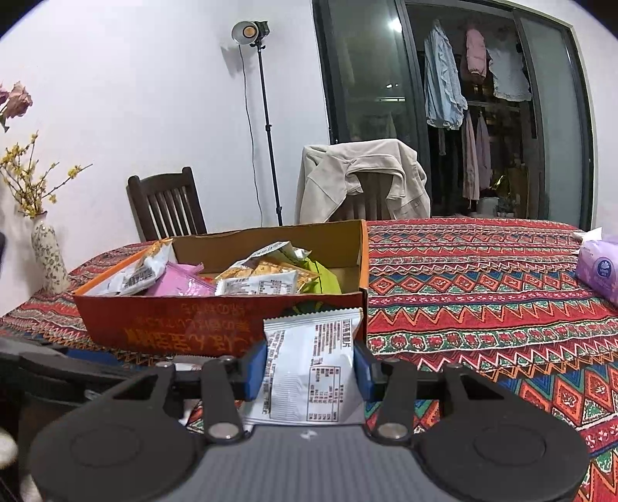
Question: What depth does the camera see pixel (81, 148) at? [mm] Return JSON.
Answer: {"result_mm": 609}

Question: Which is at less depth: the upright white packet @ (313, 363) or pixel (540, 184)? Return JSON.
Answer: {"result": "upright white packet @ (313, 363)"}

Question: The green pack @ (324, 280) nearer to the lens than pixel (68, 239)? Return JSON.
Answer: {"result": true}

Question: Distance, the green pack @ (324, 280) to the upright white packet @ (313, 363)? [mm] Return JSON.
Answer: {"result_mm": 178}

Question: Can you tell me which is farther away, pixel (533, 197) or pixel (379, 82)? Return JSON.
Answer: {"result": "pixel (533, 197)"}

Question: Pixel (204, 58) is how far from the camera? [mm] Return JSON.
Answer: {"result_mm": 1201}

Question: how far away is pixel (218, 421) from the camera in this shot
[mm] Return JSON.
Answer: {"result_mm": 59}

